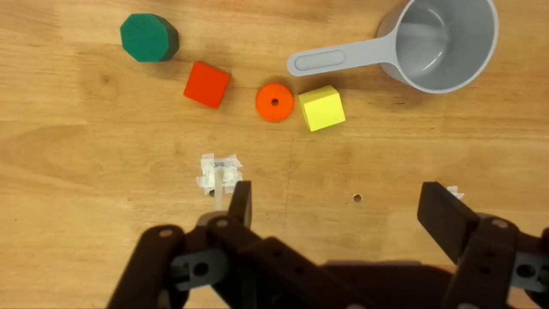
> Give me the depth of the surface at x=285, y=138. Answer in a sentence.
I'd say 32.4 centimetres.
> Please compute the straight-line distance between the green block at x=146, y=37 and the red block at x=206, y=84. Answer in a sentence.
The distance is about 5.9 centimetres.
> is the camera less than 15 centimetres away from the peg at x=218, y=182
nope
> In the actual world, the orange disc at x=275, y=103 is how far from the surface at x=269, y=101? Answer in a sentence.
They're about 1.0 centimetres apart.
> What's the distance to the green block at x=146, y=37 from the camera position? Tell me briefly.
Roughly 25.1 centimetres.
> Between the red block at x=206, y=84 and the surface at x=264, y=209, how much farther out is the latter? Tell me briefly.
by 7.2 centimetres
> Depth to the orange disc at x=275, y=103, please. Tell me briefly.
30.9 centimetres, roughly.
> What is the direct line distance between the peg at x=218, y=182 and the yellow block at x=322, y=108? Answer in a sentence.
The distance is about 13.1 centimetres.
